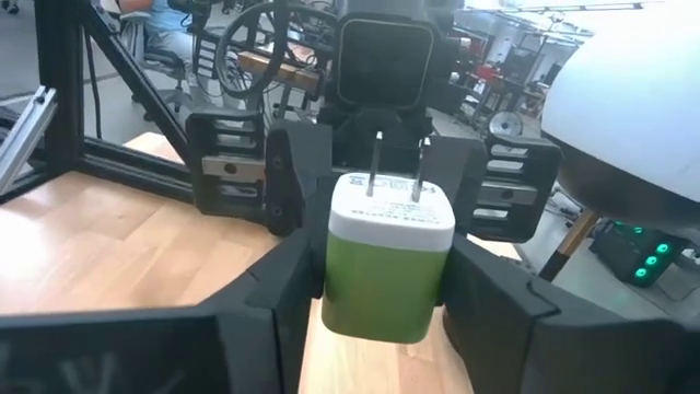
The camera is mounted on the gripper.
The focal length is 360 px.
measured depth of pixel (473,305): 8cm
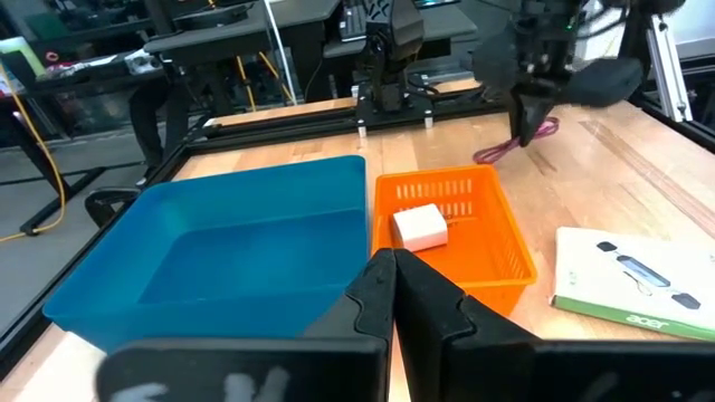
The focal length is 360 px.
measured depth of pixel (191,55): 86cm
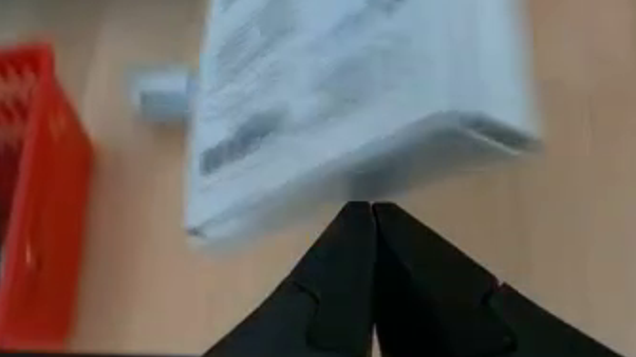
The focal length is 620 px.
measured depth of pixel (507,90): 9cm
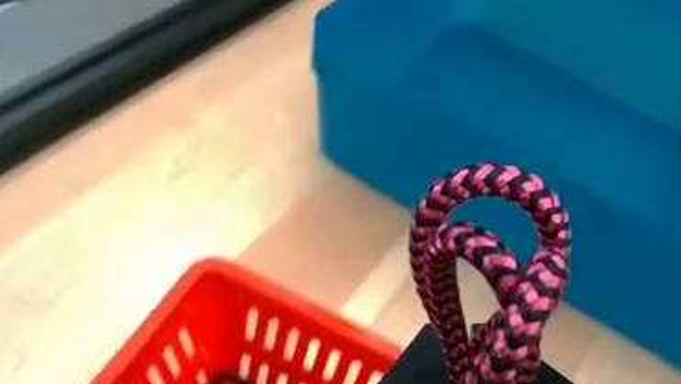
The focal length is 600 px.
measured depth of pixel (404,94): 24cm
